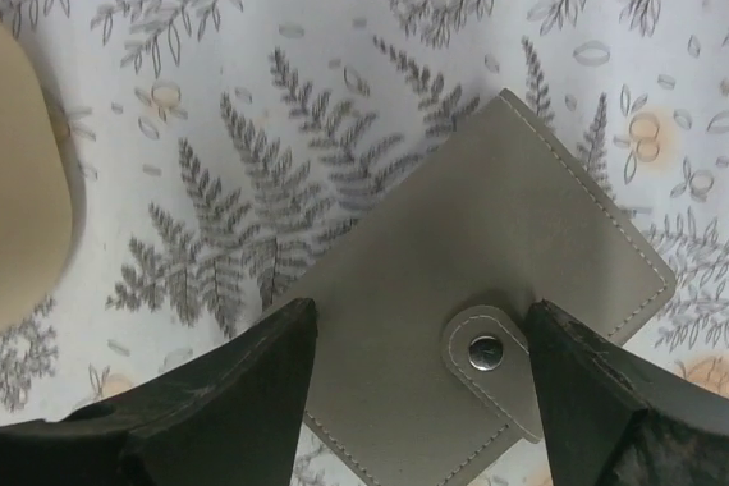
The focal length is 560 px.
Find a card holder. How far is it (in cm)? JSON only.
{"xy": [477, 278], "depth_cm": 14.8}
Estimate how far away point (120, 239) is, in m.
0.162
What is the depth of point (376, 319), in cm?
14.9
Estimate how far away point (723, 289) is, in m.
0.170
